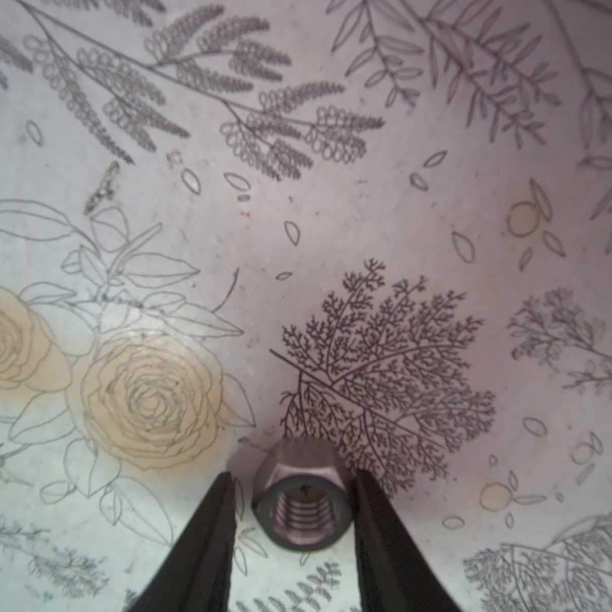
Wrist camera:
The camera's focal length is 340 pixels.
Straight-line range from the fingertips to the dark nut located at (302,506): 0.3 cm.
